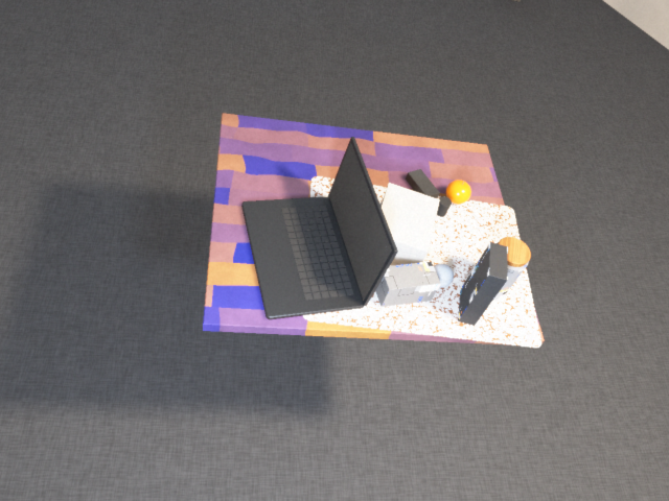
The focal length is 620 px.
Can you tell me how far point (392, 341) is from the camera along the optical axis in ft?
7.839

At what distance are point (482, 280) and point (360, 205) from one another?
0.309 m

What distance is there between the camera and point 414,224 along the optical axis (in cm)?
142.3

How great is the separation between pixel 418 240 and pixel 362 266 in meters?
0.149

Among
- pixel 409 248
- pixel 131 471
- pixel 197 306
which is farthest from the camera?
pixel 197 306

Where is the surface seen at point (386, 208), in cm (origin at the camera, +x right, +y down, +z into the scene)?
(12.1, -9.9, 143.8)

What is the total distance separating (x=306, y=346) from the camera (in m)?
2.307

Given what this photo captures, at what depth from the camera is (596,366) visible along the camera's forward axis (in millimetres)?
2501

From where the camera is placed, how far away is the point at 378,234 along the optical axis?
1.270m

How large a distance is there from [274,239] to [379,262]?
0.920ft

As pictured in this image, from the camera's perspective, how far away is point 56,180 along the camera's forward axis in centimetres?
255.9

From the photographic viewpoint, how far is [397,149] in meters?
1.712

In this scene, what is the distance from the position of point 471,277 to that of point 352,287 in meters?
0.268

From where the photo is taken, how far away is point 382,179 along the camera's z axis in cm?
162.8

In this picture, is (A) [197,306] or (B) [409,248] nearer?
(B) [409,248]

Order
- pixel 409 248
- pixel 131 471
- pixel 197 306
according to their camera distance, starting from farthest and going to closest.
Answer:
pixel 197 306
pixel 131 471
pixel 409 248

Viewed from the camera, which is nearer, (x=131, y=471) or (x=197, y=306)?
(x=131, y=471)

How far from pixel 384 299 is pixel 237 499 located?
0.975 metres

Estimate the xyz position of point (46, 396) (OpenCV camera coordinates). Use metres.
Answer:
(-0.926, 0.470, 2.018)

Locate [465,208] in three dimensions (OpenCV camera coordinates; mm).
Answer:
(348, -112, 1621)

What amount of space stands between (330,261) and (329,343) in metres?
0.978

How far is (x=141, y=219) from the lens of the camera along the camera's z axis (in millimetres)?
2518
